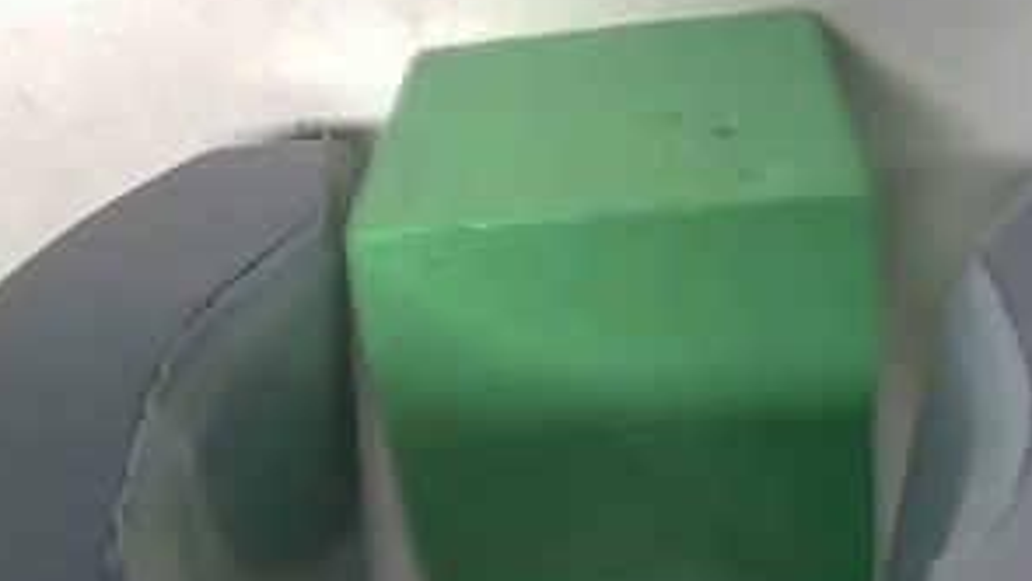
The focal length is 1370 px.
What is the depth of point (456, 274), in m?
0.104
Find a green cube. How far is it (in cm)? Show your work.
Location: (624, 320)
Endpoints: (356, 322), (884, 305)
Span in the image = √((884 − 356)² + (322 − 305)²) = 528 px
True span ≈ 3.9 cm
Depth = focal length × true span / span in the image = 1370 × 3.9 / 528 = 10.1 cm
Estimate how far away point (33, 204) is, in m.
0.159
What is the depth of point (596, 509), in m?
0.111
